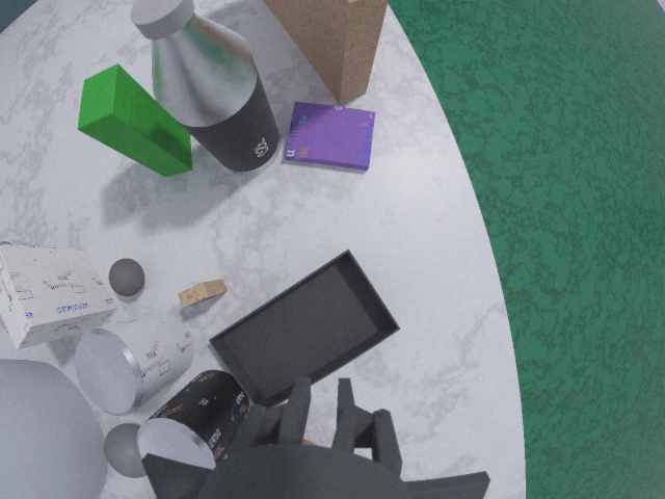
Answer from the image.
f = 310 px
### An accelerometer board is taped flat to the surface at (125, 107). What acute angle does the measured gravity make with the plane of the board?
0°

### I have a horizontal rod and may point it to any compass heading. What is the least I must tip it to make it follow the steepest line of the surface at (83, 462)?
80°

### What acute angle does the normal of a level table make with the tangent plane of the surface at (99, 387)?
90°

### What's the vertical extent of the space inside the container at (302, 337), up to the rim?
2.9 cm

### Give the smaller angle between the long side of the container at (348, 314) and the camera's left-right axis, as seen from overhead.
33°

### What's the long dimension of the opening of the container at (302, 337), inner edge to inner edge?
14.9 cm

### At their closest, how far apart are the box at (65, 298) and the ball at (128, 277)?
2.5 cm

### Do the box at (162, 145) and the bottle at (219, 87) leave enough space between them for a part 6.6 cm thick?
no

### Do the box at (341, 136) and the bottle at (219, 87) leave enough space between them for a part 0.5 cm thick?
yes

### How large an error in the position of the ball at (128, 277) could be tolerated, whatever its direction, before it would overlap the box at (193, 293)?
6.1 cm

